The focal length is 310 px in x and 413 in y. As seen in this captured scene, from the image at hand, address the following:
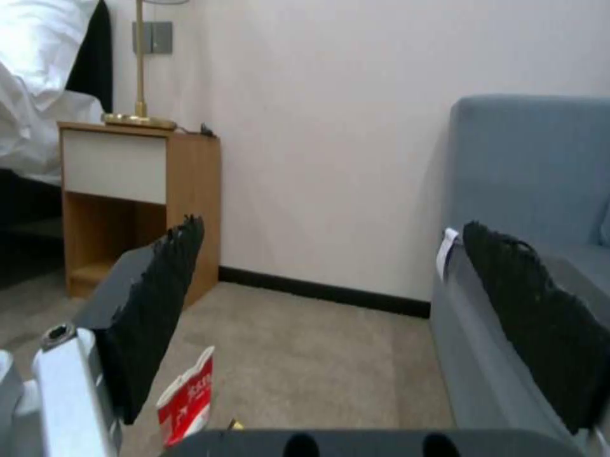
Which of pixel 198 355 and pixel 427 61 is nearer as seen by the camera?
pixel 198 355

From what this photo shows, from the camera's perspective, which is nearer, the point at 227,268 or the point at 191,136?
the point at 191,136

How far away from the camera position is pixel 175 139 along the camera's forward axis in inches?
36.71

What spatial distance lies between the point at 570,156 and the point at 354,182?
609mm

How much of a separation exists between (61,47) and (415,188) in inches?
51.66

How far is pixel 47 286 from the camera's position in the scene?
1.12m

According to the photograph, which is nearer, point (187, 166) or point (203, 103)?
point (187, 166)

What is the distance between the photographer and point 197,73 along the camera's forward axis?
3.973ft

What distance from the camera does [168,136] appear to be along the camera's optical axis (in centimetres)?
89.8

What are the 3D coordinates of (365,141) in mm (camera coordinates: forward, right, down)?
(1100, 213, -242)

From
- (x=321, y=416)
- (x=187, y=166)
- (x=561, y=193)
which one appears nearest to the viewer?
(x=321, y=416)

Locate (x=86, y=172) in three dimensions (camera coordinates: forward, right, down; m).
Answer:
(0.972, -0.690, -0.141)

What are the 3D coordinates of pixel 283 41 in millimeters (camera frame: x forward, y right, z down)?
(1122, -77, -520)

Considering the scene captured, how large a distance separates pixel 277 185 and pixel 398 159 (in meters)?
0.45

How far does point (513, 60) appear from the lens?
37.90 inches

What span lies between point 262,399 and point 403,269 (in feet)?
2.12

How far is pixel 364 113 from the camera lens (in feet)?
3.57

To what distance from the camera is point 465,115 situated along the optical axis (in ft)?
2.91

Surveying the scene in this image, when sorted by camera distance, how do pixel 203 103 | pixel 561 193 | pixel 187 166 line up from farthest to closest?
pixel 203 103, pixel 187 166, pixel 561 193

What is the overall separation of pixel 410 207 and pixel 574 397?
3.504 ft

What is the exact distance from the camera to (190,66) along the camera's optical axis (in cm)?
121.5

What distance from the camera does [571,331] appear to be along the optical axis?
0.07 metres

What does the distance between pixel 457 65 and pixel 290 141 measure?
593mm
